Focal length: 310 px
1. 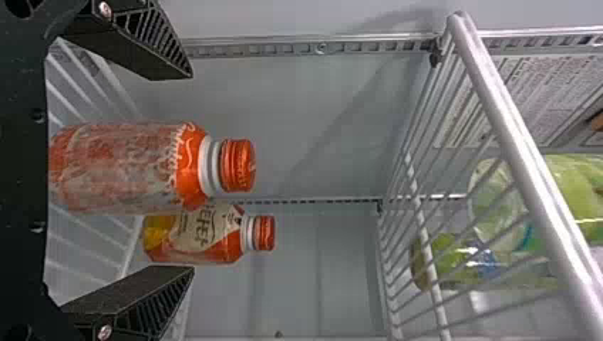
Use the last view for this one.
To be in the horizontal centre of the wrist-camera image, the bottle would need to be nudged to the right.
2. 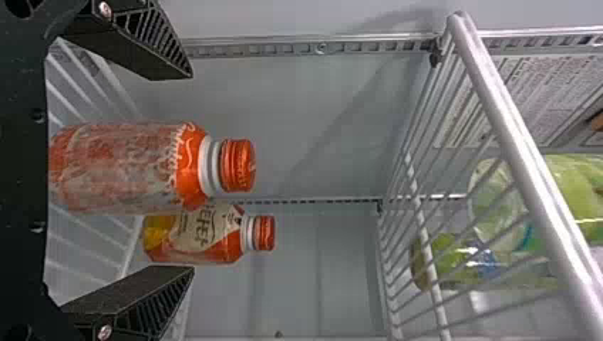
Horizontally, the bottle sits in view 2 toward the left.
